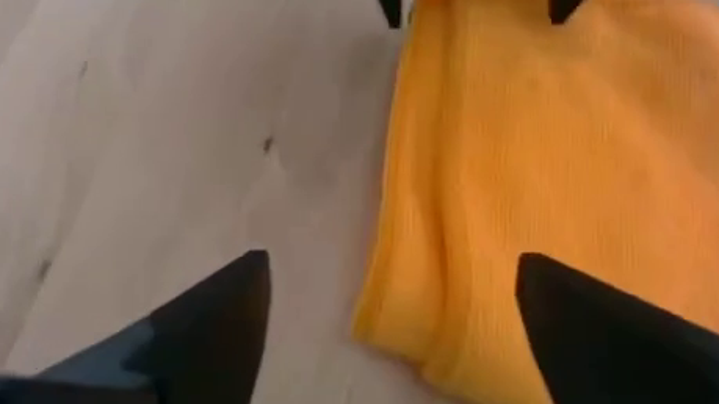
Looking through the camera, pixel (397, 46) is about 18.3 cm away.
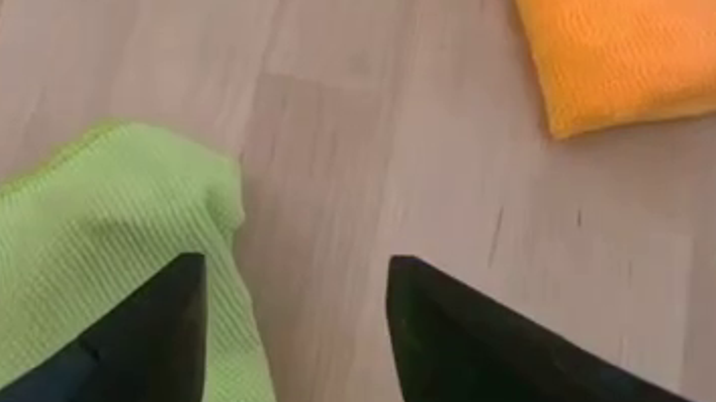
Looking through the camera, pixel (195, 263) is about 9.8 cm away.
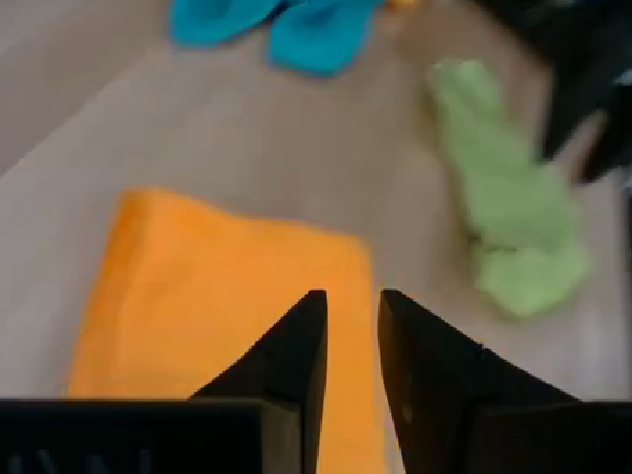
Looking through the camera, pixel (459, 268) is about 34.4 cm away.
